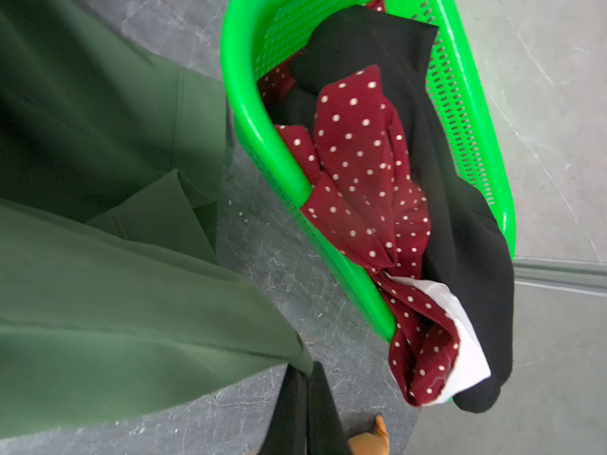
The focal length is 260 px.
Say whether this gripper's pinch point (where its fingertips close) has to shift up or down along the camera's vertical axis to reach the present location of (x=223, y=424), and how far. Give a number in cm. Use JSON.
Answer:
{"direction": "down", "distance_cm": 10.9}

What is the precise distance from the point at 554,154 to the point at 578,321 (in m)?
0.254

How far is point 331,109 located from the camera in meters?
0.147

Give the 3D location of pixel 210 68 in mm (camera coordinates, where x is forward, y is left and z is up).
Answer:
(215, 78, 124)

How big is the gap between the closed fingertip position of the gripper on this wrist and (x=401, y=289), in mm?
113

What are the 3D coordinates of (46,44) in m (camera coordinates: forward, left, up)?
(0.157, 0.156, 0.104)

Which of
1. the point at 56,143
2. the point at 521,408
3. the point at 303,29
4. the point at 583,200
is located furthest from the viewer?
the point at 521,408

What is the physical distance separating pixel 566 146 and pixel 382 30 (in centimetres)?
29.3

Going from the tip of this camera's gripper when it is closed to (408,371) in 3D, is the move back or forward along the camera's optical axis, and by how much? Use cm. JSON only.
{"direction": "forward", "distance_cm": 9.0}

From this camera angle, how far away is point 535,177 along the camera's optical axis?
1.187 ft

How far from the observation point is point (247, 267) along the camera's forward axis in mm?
234

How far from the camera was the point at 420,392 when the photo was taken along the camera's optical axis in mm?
168

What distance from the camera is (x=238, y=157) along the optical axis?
0.749 ft

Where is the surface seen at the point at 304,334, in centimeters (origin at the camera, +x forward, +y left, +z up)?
(26.7, 0.0, -10.5)

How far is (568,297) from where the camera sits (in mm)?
416

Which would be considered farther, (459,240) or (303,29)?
(459,240)

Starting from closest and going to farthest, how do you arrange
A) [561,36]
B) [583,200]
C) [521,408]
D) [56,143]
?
[56,143]
[561,36]
[583,200]
[521,408]

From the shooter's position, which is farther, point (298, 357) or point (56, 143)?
point (56, 143)

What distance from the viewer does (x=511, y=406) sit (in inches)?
14.86

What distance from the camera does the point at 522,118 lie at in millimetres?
325

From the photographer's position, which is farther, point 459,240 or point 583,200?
point 583,200

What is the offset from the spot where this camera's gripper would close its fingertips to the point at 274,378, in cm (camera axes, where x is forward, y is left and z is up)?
(15.4, 3.1, -8.7)

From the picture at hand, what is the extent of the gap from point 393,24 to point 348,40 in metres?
0.070

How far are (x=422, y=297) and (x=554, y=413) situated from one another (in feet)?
1.207

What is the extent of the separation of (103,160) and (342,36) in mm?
188

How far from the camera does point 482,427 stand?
383 millimetres

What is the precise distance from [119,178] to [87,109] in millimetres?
44
